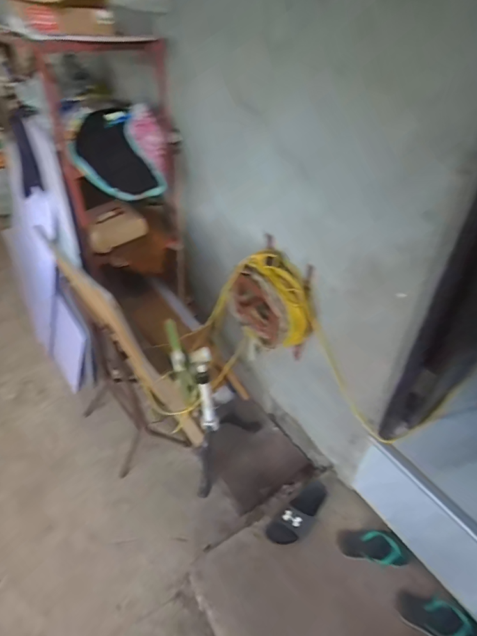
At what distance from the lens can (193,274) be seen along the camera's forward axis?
5.634 ft

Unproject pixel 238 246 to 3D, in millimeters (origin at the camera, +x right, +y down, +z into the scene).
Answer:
(-1, -281, 1521)

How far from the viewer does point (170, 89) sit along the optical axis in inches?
60.34

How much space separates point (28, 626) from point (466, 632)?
1340 mm

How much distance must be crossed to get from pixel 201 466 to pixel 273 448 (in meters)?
0.33

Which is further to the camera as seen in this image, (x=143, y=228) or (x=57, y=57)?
(x=57, y=57)

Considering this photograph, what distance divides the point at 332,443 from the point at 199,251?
94.3 centimetres

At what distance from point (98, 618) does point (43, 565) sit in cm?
27.8

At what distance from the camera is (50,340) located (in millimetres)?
2139

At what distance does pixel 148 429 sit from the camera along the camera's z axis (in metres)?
1.71

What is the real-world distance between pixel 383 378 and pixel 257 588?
759 millimetres

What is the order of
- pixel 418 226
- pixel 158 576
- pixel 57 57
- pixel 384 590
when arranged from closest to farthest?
pixel 418 226 < pixel 384 590 < pixel 158 576 < pixel 57 57

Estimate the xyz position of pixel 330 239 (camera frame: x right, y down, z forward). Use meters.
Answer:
(0.287, -0.244, 1.210)

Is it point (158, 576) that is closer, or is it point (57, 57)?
point (158, 576)

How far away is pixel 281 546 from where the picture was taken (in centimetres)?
130.9

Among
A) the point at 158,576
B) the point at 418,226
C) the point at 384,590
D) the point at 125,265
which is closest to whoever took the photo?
the point at 418,226

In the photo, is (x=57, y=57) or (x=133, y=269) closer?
(x=133, y=269)

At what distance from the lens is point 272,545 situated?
130.8 cm

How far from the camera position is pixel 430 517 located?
1135mm

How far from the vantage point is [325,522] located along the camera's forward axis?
1.36 meters

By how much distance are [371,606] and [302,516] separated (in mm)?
313

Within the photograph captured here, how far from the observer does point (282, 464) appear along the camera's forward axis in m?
1.70

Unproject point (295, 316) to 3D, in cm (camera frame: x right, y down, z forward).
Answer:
(18.3, -0.5, 125.7)
